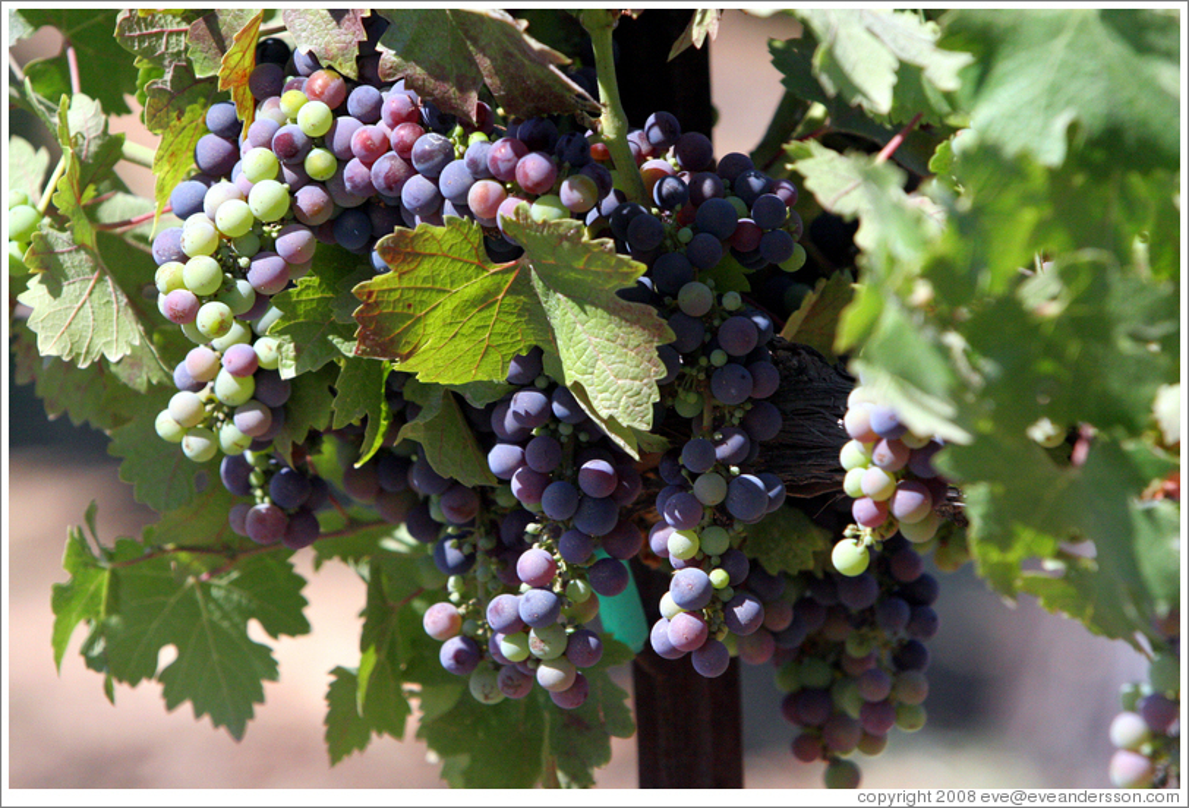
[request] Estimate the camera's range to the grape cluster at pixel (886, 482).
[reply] 40.7 centimetres, roughly.
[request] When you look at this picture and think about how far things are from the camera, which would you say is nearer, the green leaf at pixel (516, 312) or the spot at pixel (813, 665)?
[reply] the green leaf at pixel (516, 312)
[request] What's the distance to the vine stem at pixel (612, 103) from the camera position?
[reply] It's 44.1 centimetres away.
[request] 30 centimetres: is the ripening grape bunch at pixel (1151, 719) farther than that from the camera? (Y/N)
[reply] Y.
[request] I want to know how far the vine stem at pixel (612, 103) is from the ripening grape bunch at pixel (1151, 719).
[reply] It's about 24.6 centimetres.
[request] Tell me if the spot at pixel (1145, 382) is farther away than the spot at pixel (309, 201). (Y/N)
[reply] N.
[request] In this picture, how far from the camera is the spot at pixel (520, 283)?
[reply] Around 43.7 centimetres.
